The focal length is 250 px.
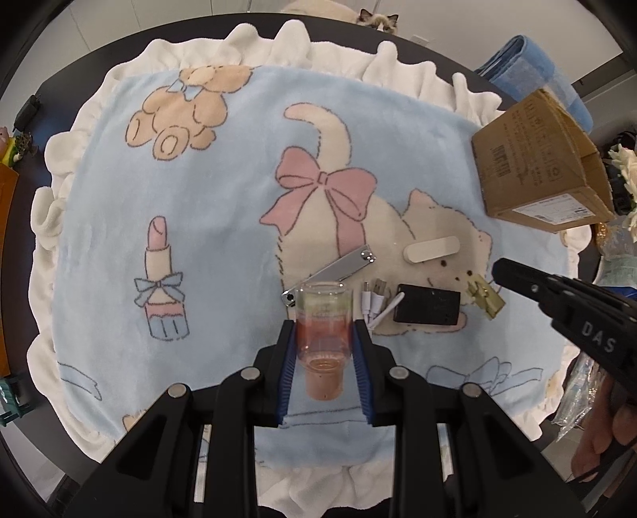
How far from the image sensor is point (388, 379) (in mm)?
75

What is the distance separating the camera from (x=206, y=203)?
17.5 centimetres

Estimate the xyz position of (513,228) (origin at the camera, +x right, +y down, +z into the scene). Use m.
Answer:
(0.243, -0.045, 0.240)

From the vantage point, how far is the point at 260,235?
0.602 feet

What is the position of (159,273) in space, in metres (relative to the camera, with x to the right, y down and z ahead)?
(-0.130, 0.008, 0.161)

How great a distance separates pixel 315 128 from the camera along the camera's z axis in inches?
7.84

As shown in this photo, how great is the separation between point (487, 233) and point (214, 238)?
0.901 ft

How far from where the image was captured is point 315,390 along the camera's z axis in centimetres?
11.9

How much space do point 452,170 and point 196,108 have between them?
27.2cm

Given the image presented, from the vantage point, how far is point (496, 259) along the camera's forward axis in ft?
0.753

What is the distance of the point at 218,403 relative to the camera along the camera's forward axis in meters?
0.062

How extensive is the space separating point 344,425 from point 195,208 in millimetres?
222

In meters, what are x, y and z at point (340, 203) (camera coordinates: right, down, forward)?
(0.014, -0.050, 0.198)

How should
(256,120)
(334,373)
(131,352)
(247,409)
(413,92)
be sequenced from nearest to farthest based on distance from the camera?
(247,409) → (334,373) → (131,352) → (256,120) → (413,92)

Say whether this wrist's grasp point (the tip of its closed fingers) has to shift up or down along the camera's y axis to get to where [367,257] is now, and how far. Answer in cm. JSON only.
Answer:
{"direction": "up", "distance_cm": 3.9}

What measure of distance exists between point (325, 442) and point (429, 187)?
0.859 ft

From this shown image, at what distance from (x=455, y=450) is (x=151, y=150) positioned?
0.923 feet

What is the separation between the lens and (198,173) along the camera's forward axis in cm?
17.4

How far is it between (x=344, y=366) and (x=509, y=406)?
0.989 ft

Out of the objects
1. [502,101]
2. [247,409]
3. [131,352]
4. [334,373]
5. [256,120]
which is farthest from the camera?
[502,101]

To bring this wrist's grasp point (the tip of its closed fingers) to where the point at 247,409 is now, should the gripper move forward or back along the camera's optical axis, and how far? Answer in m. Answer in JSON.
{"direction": "back", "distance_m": 0.067}

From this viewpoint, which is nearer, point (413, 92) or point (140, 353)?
point (140, 353)

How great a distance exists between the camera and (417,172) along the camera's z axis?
0.713ft

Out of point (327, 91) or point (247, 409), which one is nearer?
point (247, 409)

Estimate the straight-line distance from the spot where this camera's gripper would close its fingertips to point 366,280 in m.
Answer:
0.078

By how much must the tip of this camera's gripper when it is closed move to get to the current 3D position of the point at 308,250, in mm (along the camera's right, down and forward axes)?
(-12, -45, 60)

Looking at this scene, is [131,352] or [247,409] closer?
[247,409]
